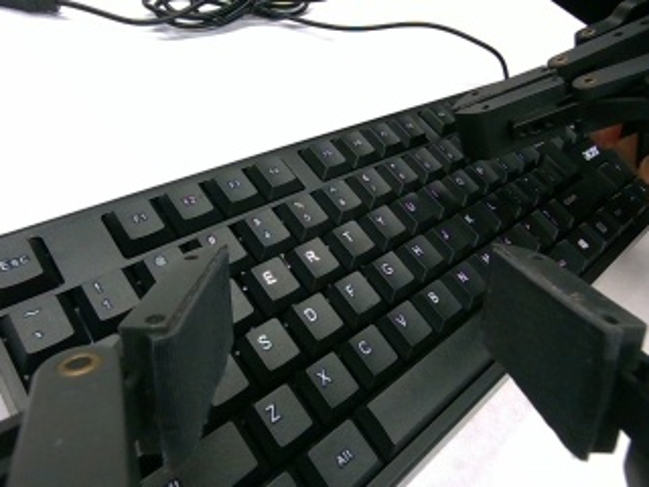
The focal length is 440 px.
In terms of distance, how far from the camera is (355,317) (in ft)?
0.501

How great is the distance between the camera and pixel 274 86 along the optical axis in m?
0.253

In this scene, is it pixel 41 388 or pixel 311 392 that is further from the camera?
pixel 311 392

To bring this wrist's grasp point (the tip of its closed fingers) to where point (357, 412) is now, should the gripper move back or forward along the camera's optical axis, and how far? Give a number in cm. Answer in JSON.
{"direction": "forward", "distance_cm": 2.1}

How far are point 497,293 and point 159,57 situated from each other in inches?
8.68

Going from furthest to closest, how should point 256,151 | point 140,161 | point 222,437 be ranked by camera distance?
point 256,151
point 140,161
point 222,437

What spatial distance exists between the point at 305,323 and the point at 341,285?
21 mm

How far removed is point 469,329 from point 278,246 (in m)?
0.078

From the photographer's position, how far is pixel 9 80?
0.646 feet

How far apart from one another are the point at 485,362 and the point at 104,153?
0.176 meters

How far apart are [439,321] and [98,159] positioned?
0.154 metres

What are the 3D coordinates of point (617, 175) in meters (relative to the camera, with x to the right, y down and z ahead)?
(0.181, -0.042, 0.271)

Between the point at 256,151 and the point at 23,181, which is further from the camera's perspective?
the point at 256,151

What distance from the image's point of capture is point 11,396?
0.366ft

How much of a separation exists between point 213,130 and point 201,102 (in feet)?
0.070

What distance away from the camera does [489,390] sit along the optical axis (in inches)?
6.25

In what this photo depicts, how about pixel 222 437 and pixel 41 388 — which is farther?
pixel 222 437

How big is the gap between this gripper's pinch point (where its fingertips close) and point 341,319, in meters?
0.045

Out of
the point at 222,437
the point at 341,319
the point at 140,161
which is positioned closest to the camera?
the point at 222,437

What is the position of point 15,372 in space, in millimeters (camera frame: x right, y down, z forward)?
(-82, 34, 115)

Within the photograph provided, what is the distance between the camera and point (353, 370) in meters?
0.145

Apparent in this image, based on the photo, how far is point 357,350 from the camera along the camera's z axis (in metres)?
0.145

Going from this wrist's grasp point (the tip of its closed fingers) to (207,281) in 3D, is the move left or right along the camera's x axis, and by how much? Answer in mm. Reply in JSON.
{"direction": "left", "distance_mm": 32}

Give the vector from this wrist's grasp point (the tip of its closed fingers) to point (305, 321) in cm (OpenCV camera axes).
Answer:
(-1.5, 1.8, 3.1)

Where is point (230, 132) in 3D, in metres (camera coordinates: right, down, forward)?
(-0.047, -0.055, 0.219)

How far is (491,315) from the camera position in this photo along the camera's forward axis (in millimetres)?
102

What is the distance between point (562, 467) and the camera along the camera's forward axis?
0.537ft
